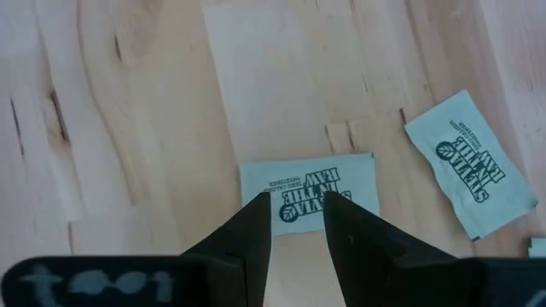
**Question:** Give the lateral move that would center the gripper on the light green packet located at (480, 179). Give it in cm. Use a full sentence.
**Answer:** The lateral move that lines the hand up with the light green packet located at (480, 179) is 8 centimeters to the right.

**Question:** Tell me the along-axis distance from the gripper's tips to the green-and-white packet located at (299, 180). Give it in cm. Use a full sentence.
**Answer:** The along-axis distance from the fingertips to the green-and-white packet located at (299, 180) works out to 2 centimeters.

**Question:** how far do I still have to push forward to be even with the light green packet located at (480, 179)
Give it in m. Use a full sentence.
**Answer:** The forward distance from the fingertips along the approach axis to the light green packet located at (480, 179) is 0.02 meters.

